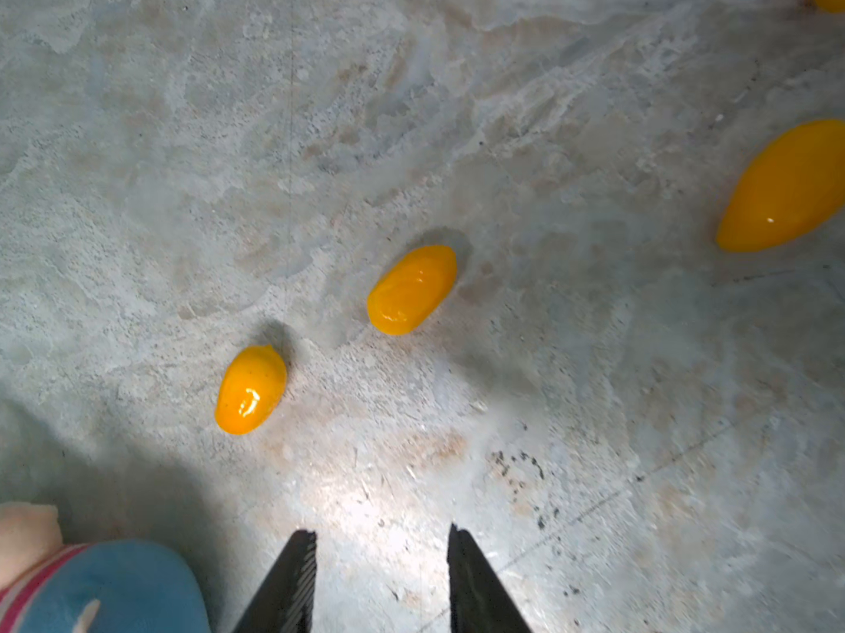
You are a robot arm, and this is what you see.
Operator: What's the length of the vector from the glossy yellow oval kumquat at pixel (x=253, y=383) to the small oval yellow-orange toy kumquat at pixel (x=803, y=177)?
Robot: 7 inches
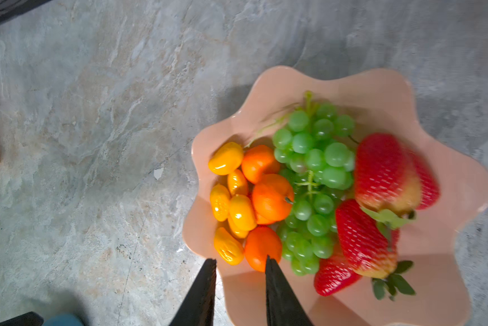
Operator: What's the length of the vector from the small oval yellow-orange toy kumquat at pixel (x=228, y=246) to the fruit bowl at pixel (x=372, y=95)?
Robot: 8 inches
